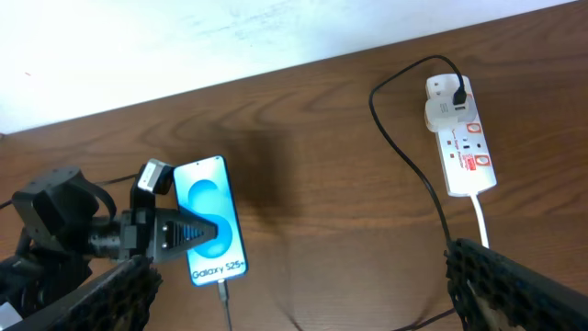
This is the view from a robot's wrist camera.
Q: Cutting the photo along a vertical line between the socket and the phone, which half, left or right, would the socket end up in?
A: right
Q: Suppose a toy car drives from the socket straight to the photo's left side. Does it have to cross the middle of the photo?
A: yes
